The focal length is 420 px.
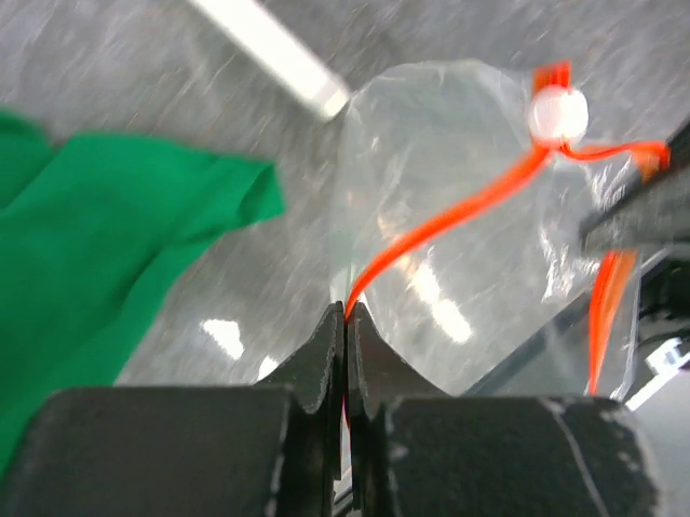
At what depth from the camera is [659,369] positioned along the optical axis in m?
0.443

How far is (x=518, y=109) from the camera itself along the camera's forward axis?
1.238ft

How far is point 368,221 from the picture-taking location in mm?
372

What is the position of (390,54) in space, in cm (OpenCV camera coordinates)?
(3.8, -17.1, 35.3)

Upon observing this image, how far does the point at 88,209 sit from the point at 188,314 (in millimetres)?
110

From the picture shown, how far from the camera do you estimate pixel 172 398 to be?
0.116ft

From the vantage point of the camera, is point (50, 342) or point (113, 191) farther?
point (113, 191)

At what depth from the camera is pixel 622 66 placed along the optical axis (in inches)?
15.42

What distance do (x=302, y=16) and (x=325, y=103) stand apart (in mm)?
77

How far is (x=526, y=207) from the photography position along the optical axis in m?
0.393

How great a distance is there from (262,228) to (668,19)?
427 millimetres

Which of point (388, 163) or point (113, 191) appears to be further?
point (388, 163)

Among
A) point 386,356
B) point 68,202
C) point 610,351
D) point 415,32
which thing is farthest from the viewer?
point 610,351

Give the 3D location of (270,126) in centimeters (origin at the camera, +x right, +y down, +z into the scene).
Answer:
(-6.0, -10.7, 34.4)

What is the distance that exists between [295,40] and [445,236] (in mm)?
208

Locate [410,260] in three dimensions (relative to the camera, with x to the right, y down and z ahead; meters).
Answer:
(0.059, 0.002, 0.380)

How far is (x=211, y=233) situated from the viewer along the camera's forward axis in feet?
1.083

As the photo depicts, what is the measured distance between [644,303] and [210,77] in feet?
1.520

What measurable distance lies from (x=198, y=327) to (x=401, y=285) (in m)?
0.178

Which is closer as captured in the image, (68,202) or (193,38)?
(68,202)

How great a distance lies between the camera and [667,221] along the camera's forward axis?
7.08 inches

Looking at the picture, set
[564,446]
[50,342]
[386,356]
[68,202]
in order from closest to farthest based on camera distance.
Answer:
[564,446], [386,356], [50,342], [68,202]

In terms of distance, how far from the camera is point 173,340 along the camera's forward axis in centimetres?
35.2
